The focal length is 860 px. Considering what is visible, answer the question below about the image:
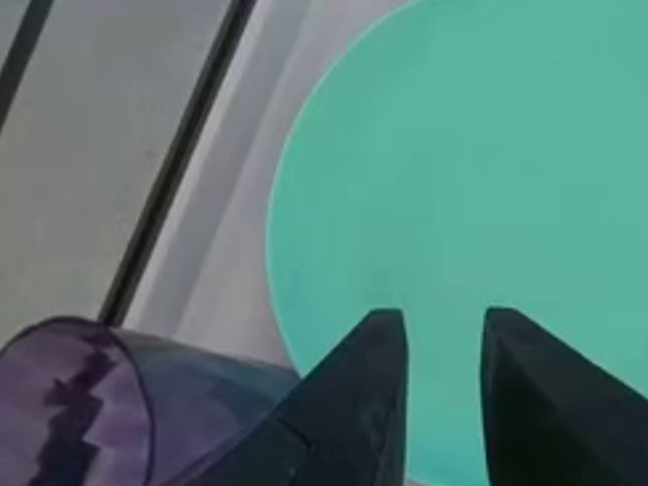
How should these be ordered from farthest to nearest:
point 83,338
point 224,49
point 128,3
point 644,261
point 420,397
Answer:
point 128,3
point 224,49
point 420,397
point 644,261
point 83,338

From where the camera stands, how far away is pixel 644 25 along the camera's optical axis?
387 mm

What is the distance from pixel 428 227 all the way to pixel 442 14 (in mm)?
108

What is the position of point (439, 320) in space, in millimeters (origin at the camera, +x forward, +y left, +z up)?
(421, -57, -37)

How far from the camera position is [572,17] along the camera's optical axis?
0.404m

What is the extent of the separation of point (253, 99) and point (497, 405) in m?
0.407

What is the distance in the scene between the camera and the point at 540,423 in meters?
0.079

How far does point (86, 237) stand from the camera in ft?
5.726

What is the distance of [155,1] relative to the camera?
5.738 ft

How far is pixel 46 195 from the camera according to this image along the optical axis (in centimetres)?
181.8

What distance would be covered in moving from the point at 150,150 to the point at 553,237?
1.382m

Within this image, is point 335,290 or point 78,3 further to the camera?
point 78,3

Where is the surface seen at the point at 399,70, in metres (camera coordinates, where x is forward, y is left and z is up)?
(0.439, -0.039, 0.089)

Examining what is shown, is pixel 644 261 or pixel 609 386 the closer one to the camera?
pixel 609 386

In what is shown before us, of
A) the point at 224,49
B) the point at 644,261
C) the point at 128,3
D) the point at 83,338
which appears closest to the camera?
the point at 83,338

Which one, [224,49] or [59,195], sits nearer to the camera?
[224,49]

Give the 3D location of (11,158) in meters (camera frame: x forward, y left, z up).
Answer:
(1.883, 0.677, 0.187)

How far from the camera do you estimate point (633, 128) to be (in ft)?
1.275

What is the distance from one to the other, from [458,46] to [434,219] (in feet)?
0.289

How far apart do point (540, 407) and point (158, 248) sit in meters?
0.426

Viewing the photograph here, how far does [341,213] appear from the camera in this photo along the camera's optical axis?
44.8cm

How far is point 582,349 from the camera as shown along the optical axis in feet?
1.273
